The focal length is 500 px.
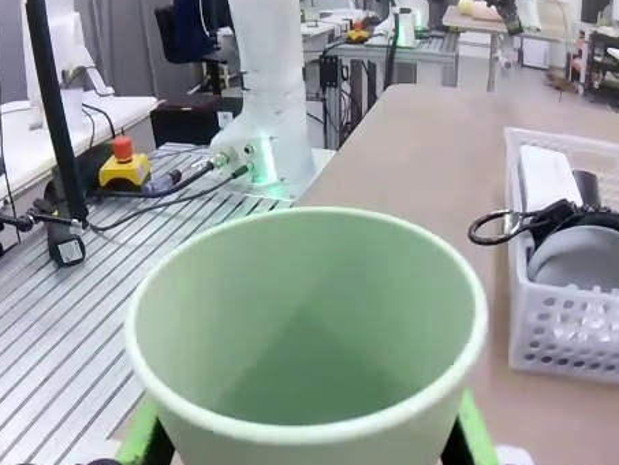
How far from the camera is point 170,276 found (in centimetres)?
11.8

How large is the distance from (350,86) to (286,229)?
7.947 ft

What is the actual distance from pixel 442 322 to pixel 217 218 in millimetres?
681

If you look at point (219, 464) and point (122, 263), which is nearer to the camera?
point (219, 464)

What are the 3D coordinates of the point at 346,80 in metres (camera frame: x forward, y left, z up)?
(2.389, -0.189, 0.760)

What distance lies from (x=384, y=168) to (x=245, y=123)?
0.334 metres

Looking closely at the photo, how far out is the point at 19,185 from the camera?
2.347 ft

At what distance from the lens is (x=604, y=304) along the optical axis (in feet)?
0.815

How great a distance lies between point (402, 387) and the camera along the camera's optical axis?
14.1 cm

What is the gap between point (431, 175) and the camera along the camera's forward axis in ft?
1.874

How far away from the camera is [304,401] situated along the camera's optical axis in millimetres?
159

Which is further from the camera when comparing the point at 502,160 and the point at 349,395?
the point at 502,160

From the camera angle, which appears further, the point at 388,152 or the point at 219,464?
the point at 388,152

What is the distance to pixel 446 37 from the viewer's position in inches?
85.75

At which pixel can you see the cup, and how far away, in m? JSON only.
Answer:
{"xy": [308, 359], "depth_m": 0.154}

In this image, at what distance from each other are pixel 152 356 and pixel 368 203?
0.425m

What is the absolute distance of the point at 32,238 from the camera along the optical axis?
740mm

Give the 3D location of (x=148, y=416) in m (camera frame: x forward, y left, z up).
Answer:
(0.114, 0.040, -0.046)
